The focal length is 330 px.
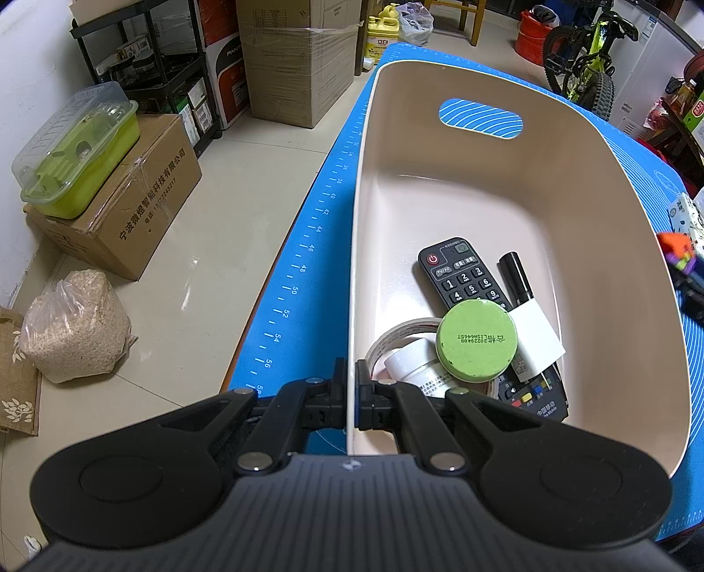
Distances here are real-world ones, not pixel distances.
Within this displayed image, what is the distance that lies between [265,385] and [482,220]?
23.7 centimetres

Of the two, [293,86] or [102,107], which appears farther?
[293,86]

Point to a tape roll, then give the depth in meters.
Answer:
(387, 341), 0.209 meters

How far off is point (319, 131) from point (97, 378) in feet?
3.252

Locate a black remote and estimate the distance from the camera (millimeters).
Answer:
[462,273], 241 millimeters

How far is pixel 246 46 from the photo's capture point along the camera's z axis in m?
0.751

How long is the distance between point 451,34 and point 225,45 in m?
1.578

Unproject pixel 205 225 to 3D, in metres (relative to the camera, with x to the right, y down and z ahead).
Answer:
(-0.404, -0.171, 0.808)

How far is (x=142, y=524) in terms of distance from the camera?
33 millimetres

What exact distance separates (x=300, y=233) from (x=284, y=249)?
0.066 ft

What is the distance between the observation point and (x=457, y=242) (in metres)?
0.254

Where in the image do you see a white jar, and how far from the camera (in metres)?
[407,363], 0.191 metres

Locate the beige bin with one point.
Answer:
(359,229)

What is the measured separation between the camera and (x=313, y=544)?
37 mm

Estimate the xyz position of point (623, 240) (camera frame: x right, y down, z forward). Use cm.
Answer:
(20.3, -3.7, 18.5)

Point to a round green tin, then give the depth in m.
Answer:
[476,340], 0.177 m

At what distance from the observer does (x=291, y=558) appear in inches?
1.32

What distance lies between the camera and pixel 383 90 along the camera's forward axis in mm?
214

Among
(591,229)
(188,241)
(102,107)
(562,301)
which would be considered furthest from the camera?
(188,241)

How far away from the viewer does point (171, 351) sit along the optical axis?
660mm

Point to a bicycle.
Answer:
(585, 66)

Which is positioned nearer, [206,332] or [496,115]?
[496,115]

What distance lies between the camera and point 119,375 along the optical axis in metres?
0.618
